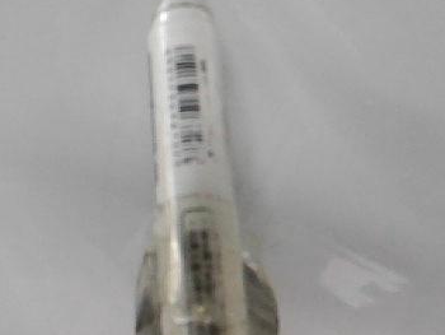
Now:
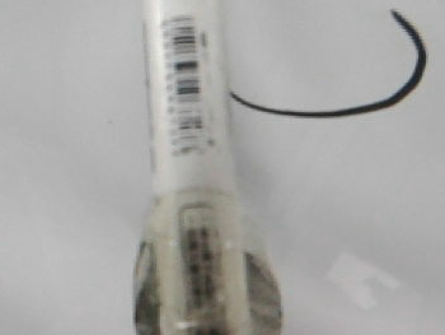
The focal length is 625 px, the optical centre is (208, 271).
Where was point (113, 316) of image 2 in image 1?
out of view
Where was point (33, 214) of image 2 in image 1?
out of view
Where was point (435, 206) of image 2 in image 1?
[325, 164]
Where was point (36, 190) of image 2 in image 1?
out of view
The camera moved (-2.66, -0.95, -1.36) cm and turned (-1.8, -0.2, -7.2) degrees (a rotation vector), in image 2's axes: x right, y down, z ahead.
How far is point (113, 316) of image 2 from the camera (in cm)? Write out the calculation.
Same point in image 1: out of view, so can't triangulate
Depth: about 25.6 cm
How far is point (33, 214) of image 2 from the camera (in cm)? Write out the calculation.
Same point in image 1: out of view, so can't triangulate
Depth: about 24.9 cm
